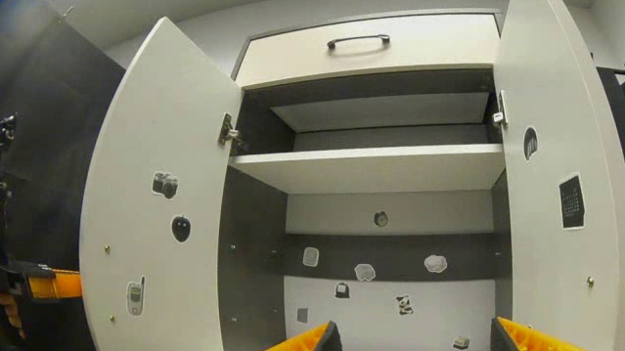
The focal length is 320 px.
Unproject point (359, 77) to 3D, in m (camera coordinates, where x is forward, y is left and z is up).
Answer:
(0.534, -0.076, 0.198)

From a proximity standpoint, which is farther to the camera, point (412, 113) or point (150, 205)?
point (412, 113)

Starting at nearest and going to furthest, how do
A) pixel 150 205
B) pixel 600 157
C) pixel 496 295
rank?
pixel 600 157
pixel 150 205
pixel 496 295

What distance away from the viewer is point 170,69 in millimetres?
415

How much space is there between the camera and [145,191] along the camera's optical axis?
37.9 centimetres

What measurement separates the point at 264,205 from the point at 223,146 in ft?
0.700

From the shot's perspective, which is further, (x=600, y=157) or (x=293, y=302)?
(x=293, y=302)

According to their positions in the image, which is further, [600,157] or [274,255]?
[274,255]

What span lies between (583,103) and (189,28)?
2987 mm

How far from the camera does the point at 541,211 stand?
0.235 metres

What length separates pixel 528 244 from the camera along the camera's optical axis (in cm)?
27.0

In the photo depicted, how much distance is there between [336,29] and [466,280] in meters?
0.690

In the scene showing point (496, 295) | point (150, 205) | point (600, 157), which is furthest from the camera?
point (496, 295)

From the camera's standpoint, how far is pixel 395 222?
0.730 meters

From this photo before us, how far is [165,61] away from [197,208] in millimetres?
258

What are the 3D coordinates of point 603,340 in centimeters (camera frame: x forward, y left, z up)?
(9.8, -15.9, -11.5)

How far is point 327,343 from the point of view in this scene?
127mm

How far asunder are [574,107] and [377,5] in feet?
7.247

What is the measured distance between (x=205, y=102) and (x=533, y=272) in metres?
0.540

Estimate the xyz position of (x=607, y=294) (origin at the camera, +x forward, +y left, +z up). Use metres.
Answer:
(0.106, -0.160, -0.081)

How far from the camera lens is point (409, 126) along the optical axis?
2.473ft

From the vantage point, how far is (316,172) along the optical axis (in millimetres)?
609

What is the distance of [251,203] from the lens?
2.175 ft
